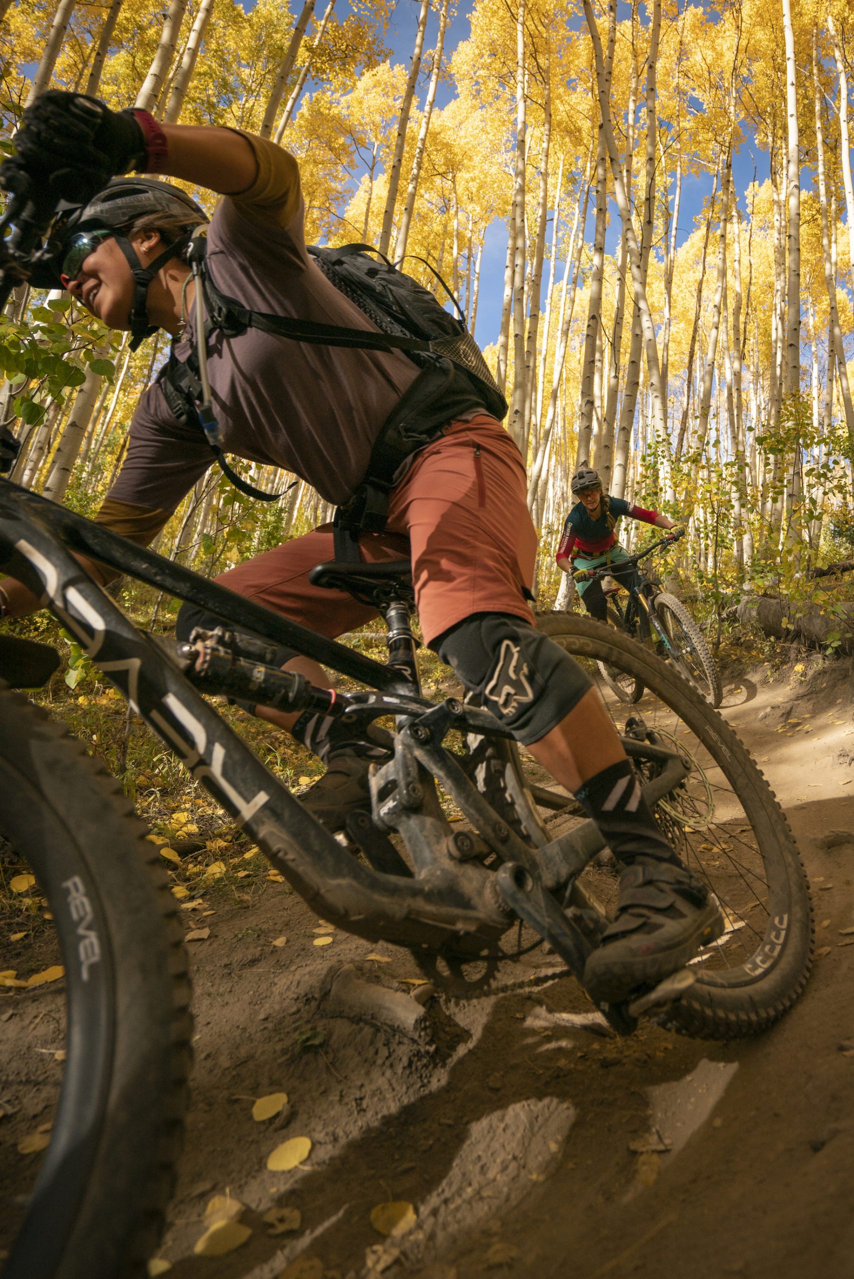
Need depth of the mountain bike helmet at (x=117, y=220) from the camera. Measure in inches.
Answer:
about 49 inches
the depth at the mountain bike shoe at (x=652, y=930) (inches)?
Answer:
about 42 inches
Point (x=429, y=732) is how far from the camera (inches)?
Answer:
about 44 inches
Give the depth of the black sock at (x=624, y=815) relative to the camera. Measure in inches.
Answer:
about 45 inches
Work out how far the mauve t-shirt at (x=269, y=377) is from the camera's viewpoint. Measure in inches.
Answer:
about 46 inches
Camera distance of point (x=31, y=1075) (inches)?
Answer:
about 47 inches
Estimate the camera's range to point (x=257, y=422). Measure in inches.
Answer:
about 49 inches
